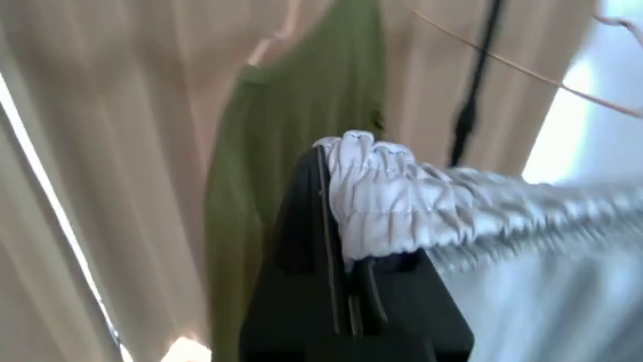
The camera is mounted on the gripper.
**Estimate the camera's range to pixel (468, 0). No need to be exact.**
80 cm

**depth from camera for pixel (86, 30)
No need to be exact.**
52 cm

**How far into the scene is pixel (605, 135), counting from the camera? No need to be exact.**
109 cm

**Is the camera more than 100 cm away from pixel (2, 161)?**
no

